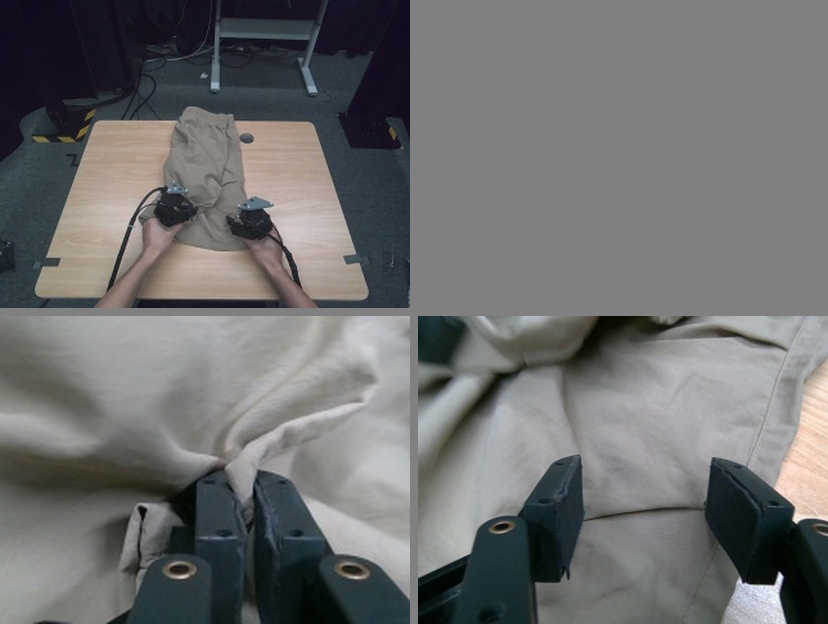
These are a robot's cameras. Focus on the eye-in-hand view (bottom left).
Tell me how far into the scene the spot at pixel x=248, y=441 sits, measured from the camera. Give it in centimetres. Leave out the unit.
14
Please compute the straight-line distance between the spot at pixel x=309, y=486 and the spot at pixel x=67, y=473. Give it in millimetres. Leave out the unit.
77
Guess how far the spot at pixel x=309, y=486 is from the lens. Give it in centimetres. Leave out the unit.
14
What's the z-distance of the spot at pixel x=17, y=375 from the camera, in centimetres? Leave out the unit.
12
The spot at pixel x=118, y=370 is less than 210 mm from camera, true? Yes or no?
yes
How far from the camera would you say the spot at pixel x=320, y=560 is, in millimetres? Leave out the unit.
75
